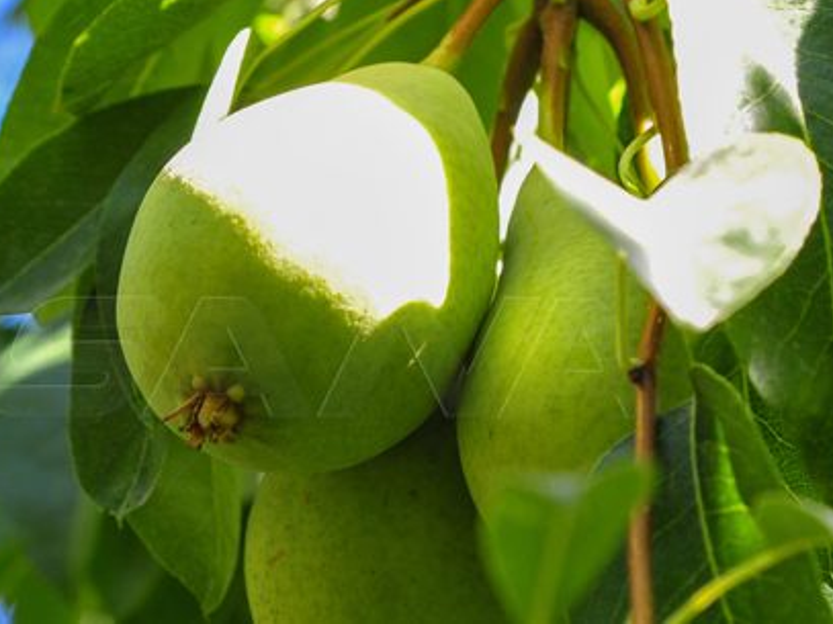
Query: Find the depth of the green pear at column 314, row 269. No need to be exact.
Result: 0.43 m.
Query: depth of the spot at column 279, row 160
No need to be exact.
Result: 0.45 m.
Query: Please tell me the depth of the spot at column 676, row 391 as seen from the camera. No need to be exact.
Result: 0.45 m.
Query: Depth to the spot at column 260, row 322, please. No need to be exact.
Result: 0.43 m.
Query: Estimate how far from the lens the spot at column 39, row 389 is. No need to be exact.
Result: 0.58 m.
